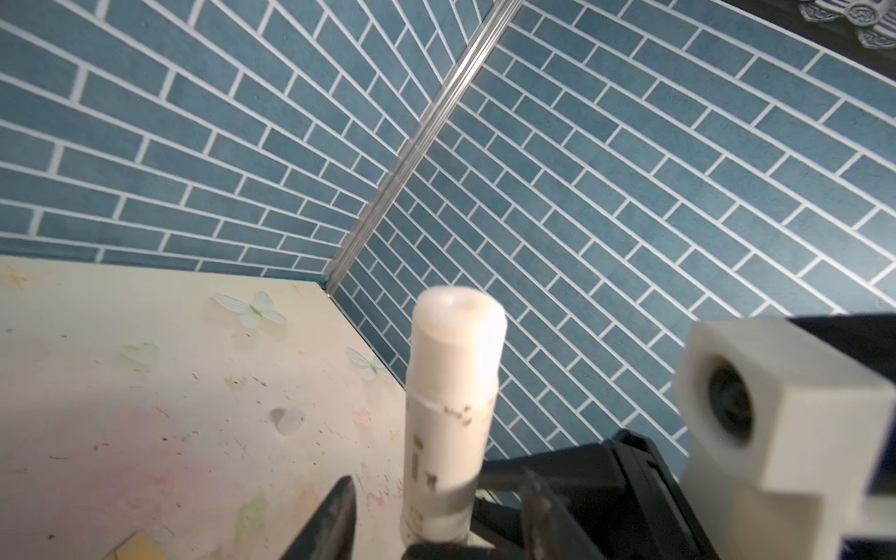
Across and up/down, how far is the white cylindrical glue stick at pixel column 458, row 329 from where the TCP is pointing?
0.006 metres right, then 0.052 metres up
